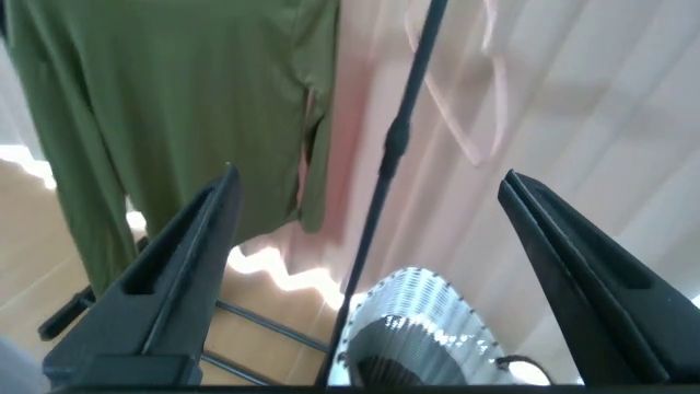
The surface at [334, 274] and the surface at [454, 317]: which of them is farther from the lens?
The surface at [334, 274].

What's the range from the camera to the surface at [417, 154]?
About 88.5 cm.

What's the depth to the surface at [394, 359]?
About 91.0 cm.

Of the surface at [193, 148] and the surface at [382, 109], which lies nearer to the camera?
The surface at [193, 148].

